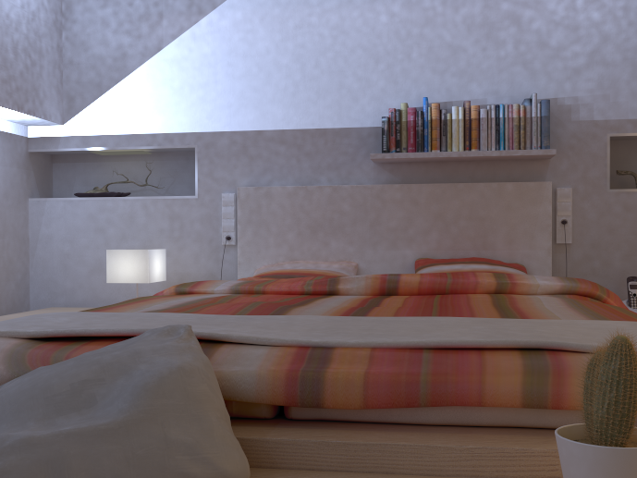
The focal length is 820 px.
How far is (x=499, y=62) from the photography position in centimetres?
433

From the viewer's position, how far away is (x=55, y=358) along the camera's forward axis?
5.32 feet

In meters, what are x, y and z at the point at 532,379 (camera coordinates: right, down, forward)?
(0.38, 0.25, 1.46)

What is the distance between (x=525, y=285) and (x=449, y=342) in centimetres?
172

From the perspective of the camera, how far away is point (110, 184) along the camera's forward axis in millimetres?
4839

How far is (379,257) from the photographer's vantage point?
4.33m

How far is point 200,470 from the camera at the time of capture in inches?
50.3

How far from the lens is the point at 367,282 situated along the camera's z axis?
3315mm

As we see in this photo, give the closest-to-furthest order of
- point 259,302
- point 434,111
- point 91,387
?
1. point 91,387
2. point 259,302
3. point 434,111

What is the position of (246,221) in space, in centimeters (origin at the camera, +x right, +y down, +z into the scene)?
(-39, -9, 444)

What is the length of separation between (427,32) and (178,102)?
4.66ft

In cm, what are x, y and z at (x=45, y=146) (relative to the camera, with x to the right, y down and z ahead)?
(-158, -54, 473)

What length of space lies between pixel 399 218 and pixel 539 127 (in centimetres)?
83

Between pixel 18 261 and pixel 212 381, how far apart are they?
354cm

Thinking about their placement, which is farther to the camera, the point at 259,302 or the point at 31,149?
the point at 31,149

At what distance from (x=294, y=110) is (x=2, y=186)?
166 centimetres

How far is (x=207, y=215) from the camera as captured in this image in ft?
15.0

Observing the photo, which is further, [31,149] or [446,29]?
[31,149]

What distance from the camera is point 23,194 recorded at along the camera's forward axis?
4690 millimetres

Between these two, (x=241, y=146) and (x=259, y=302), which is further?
(x=241, y=146)

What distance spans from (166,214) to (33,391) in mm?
3304

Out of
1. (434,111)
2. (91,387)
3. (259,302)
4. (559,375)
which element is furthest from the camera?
(434,111)

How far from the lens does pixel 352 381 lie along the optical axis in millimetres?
1493
